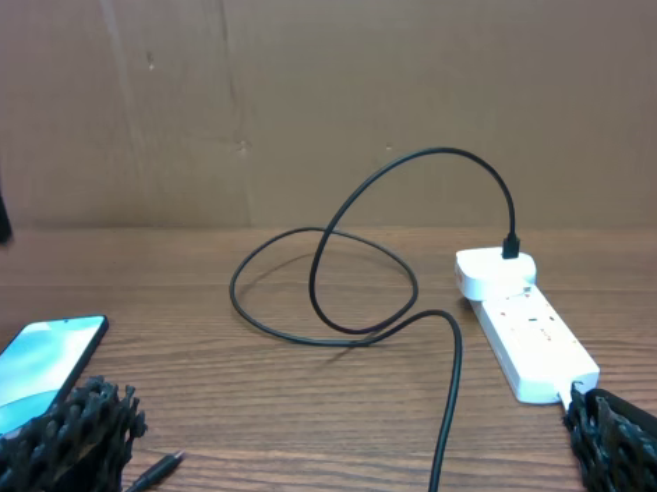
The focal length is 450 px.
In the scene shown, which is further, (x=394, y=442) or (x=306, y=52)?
(x=306, y=52)

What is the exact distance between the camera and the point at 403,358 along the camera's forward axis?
0.38 m

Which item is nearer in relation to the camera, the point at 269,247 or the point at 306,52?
the point at 306,52

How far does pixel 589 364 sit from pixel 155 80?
566 mm

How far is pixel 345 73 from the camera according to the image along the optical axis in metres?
0.55

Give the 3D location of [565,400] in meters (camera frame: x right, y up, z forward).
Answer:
(0.172, -0.112, 0.314)

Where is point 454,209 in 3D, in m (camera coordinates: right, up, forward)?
(0.173, 0.050, 0.609)

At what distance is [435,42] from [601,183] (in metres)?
0.29

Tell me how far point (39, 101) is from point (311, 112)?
0.36m

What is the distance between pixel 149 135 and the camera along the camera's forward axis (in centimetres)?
61.3

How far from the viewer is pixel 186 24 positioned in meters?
0.55

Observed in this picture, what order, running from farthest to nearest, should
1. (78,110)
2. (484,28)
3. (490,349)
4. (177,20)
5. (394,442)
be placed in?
1. (78,110)
2. (177,20)
3. (484,28)
4. (490,349)
5. (394,442)

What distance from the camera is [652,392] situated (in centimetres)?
32.3

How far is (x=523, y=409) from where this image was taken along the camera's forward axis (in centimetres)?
32.0

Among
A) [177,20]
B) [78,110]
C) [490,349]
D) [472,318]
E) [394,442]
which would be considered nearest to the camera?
[394,442]

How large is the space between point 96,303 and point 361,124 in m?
0.37

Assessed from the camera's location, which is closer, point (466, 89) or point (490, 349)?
point (490, 349)

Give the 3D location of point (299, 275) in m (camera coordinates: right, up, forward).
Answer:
(-0.032, -0.033, 0.520)

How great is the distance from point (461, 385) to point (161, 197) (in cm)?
48.7

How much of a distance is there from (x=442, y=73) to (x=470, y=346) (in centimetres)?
33.0

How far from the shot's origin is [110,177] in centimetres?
64.6

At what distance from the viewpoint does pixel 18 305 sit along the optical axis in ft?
1.62

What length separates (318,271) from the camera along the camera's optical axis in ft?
1.72
